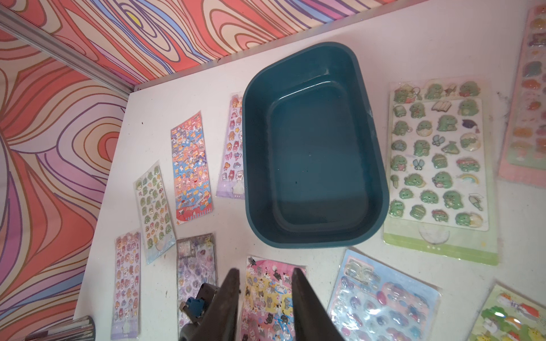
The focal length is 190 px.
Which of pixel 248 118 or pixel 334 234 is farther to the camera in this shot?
pixel 248 118

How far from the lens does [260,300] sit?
0.288 meters

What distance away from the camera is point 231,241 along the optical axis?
1.100ft

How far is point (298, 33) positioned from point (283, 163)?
0.851ft

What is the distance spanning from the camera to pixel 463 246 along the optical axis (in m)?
0.205

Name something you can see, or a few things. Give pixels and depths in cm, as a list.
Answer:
- purple sheet (231, 148): 38.2 cm
- box (313, 165): 29.8 cm
- green dinosaur sheet (437, 165): 23.0 cm

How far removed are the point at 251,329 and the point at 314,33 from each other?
49.0cm

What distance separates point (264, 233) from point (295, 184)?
0.093 m

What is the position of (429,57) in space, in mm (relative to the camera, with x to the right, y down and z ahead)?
(227, -144, 261)

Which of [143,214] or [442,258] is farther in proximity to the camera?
[143,214]

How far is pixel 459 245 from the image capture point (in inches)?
8.14

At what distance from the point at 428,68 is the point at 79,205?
850mm

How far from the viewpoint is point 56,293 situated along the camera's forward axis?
513 mm

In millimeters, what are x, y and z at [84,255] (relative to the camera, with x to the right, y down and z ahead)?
(-533, 238, 568)

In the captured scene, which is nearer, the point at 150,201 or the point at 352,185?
the point at 352,185

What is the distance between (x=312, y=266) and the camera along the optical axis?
0.877 ft

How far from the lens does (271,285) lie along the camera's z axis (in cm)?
28.6

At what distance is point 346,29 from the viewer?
327 millimetres
